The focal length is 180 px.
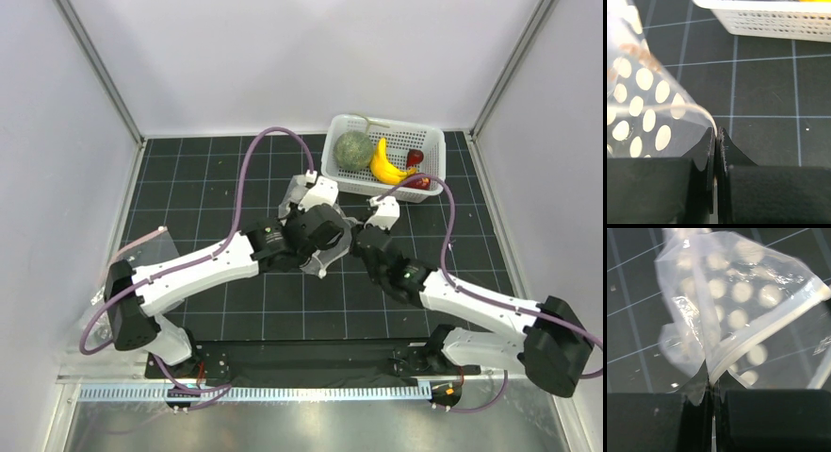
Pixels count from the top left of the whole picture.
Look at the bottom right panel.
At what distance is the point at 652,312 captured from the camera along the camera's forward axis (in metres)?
0.407

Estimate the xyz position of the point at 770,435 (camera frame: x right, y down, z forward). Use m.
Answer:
(0.008, 0.015, 0.029)

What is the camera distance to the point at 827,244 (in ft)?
1.108

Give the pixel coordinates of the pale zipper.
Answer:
(773, 318)

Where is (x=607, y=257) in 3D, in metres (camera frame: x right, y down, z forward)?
(-0.274, -0.202, 0.446)

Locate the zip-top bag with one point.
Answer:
(740, 298)

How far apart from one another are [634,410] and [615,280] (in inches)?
19.31

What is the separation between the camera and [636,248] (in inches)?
16.91

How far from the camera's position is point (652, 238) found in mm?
422

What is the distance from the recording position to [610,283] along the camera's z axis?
43.8 cm

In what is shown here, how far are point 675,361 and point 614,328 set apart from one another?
0.174 meters

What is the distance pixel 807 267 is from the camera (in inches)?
13.36

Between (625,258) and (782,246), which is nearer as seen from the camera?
(782,246)

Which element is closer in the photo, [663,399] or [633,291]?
[663,399]

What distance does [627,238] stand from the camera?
0.437m

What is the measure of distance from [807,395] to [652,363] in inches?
15.75

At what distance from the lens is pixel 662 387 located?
15.28 inches

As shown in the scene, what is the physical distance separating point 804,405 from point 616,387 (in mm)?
463

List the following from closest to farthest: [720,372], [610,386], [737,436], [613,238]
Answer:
[737,436] → [720,372] → [610,386] → [613,238]
